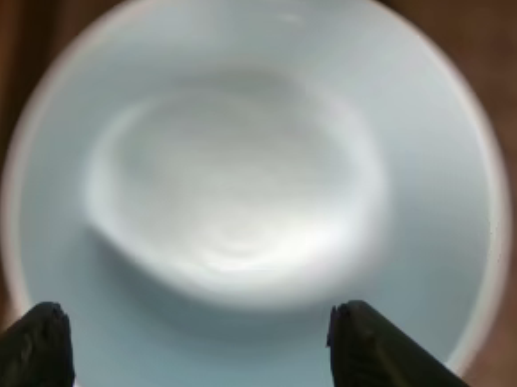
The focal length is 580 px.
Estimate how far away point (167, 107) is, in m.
0.18
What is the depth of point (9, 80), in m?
0.18
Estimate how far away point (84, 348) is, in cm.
14.9
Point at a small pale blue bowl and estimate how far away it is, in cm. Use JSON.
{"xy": [253, 180], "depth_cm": 18.4}
